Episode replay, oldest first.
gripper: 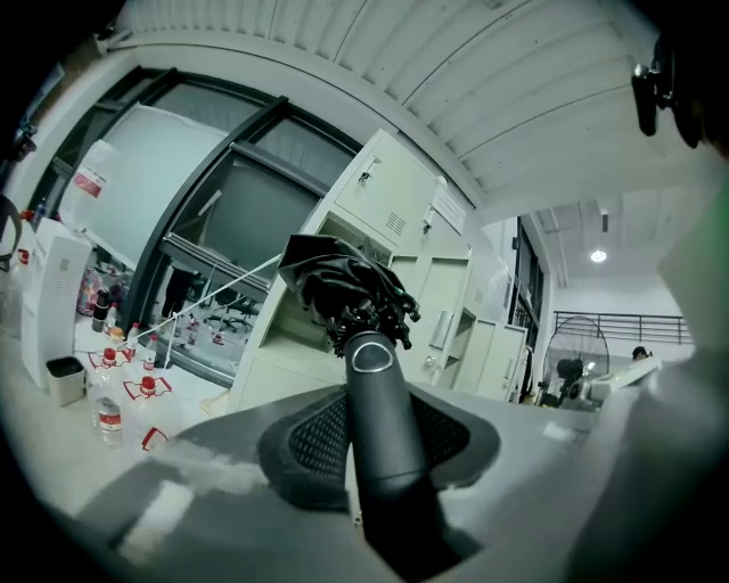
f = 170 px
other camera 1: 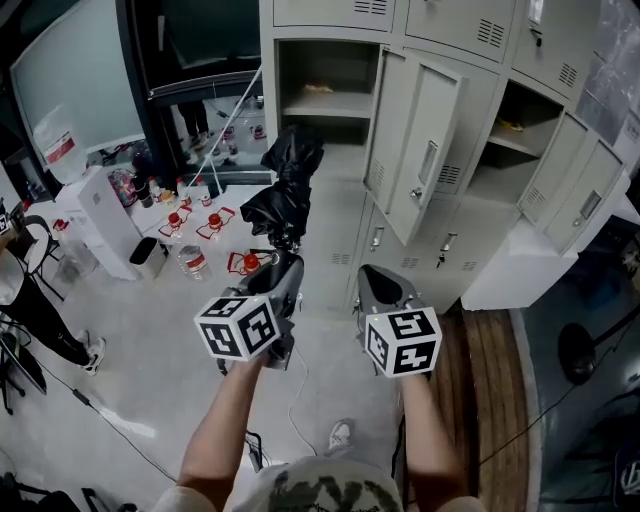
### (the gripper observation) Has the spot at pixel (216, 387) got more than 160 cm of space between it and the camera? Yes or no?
No.

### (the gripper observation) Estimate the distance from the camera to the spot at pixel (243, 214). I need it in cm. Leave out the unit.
98.2

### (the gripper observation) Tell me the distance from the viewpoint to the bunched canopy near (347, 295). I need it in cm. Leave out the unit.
11.4

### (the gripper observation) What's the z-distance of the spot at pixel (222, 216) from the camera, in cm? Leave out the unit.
93.6

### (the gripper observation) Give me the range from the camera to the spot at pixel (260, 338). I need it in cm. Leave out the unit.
37.2

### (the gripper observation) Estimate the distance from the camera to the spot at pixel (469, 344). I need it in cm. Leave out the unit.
74.5

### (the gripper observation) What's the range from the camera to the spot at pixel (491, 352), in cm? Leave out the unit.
66.4

